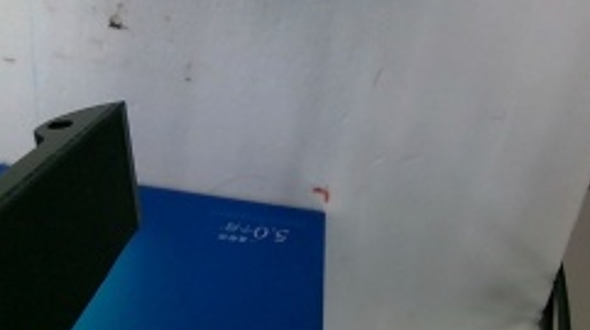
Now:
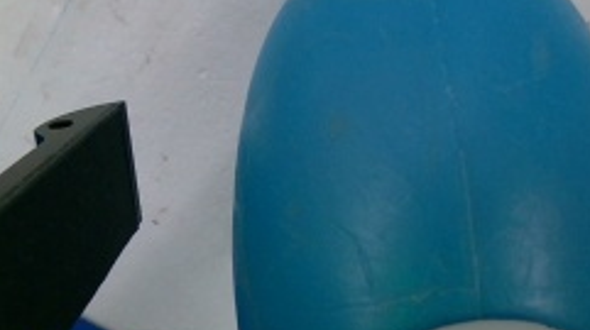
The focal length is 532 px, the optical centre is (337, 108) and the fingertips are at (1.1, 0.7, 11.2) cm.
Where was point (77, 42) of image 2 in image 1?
out of view
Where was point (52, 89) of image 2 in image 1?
[53, 1]
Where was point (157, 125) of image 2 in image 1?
out of view
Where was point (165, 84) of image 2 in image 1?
out of view
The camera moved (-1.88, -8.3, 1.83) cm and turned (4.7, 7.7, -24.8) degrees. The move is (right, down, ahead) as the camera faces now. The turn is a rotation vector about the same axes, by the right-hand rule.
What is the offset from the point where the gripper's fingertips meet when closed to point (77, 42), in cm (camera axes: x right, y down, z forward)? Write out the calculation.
Match in image 1: out of view, so can't triangulate
Depth ≈ 21.6 cm
Right of the camera = (x - centre x) · depth / focal length = (77 - 337) · 21.6 / 532 = -10.6 cm
Down from the camera = (y - centre y) · depth / focal length = (42 - 108) · 21.6 / 532 = -2.7 cm
Offset = (right, down, depth) - fingertips = (-10.6, -2.7, 21.6) - (1.1, 0.7, 11.2) = (-11.7, -3.4, 10.4) cm
Is that point where the fingertips would close? no
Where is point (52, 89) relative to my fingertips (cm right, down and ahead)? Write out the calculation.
Match in image 1: (53, 1)
Lens distortion: small
With the camera's turn undone = (53, 1) rotated by (-4.7, -7.7, 24.8) degrees = (32, -92)
Disparity in y = -92 - 89 = -181 px
Pixels from centre = -92 - 108 = -200 px
Depth = (focal length · move down - pixels from centre · move ahead) / disparity = (532 · (-8.3) - (-200) · 1.83) / (-181) = (-4415.6 - (-366)) / (-181) = -4049.6 / (-181) = 22.4 cm
Right of the camera = (x - centre x) · depth / focal length = (52 - 337) · 22.4 / 532 = -12.0 cm
Down from the camera = (y - centre y) · depth / focal length = (89 - 108) · 22.4 / 532 = -0.8 cm
Offset = (right, down, depth) - fingertips = (-12.0, -0.8, 22.4) - (1.1, 0.7, 11.2) = (-13.1, -1.5, 11.2) cm
Is that point where the fingertips would close? no
